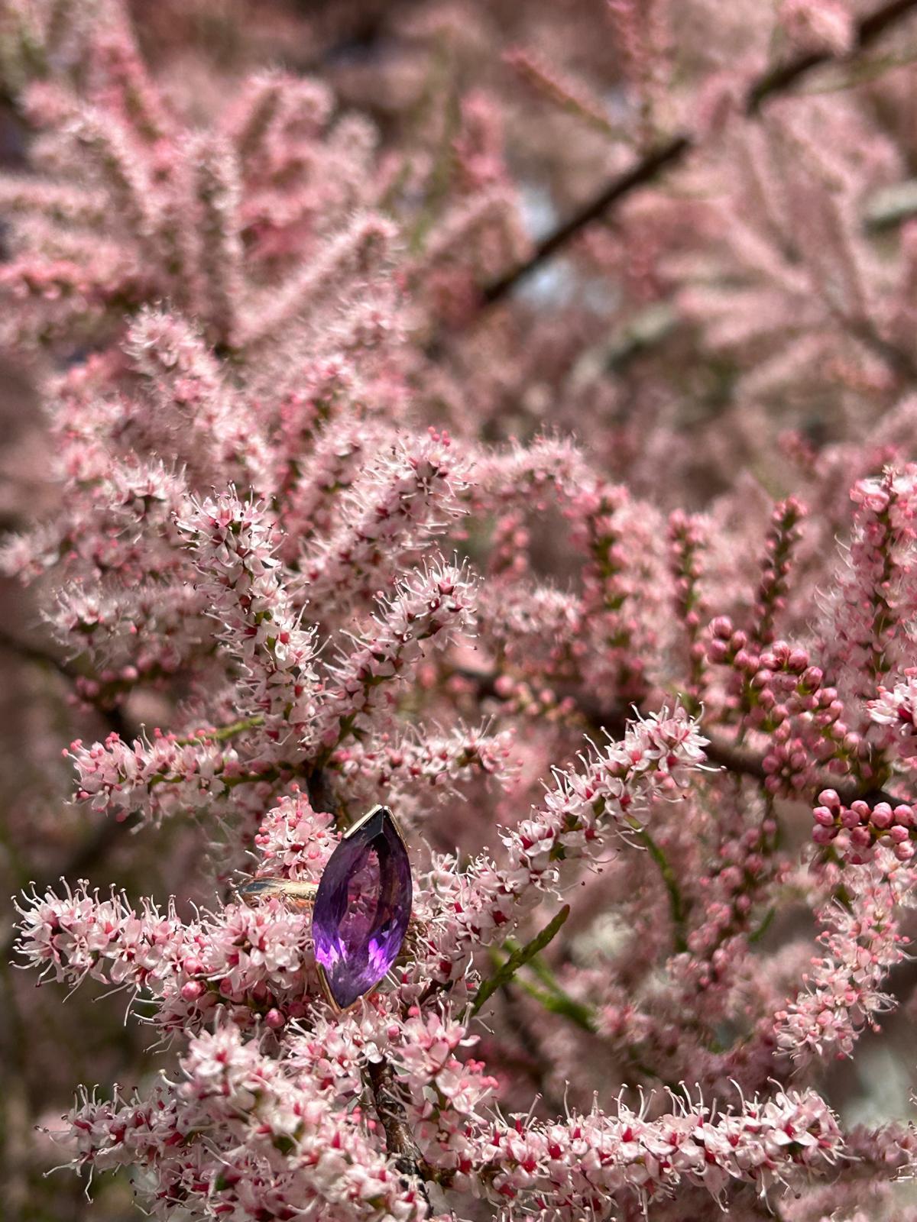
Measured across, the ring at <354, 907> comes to 2 centimetres.
